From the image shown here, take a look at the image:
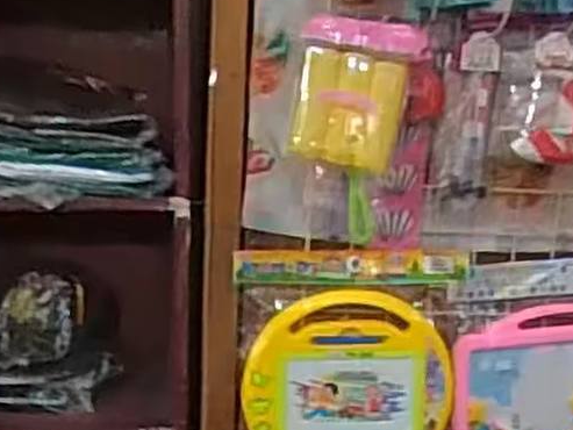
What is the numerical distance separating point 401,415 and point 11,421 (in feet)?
1.795

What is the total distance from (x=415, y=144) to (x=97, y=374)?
0.572 m

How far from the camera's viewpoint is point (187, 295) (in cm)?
124.8

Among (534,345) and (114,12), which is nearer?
(534,345)

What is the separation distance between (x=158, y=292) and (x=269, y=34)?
518 millimetres

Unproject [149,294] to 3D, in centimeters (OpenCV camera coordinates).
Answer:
(-22.4, 13.1, 150.3)

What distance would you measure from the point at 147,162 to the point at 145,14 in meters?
0.339

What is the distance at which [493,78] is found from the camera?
1.146m

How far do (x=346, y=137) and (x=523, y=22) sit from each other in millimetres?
296

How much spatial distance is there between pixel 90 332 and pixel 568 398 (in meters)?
0.748

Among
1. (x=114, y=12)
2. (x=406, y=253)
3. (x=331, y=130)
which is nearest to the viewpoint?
(x=331, y=130)

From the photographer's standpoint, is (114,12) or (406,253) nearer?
(406,253)

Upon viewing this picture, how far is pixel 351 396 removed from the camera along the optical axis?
1.230 metres

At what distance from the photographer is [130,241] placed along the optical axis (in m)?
1.484

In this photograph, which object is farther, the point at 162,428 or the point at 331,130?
the point at 162,428

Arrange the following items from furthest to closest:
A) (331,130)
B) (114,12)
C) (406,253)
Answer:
(114,12) → (406,253) → (331,130)

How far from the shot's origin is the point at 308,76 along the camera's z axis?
1.127 meters

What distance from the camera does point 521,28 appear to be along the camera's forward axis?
1.202m

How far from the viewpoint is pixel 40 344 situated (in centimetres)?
129.9

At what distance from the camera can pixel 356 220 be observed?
1162 millimetres

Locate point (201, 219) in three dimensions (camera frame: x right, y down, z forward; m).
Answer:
(-0.112, 0.006, 1.221)

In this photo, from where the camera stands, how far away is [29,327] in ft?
4.343

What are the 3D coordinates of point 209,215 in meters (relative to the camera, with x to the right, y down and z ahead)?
(-0.101, 0.002, 1.216)
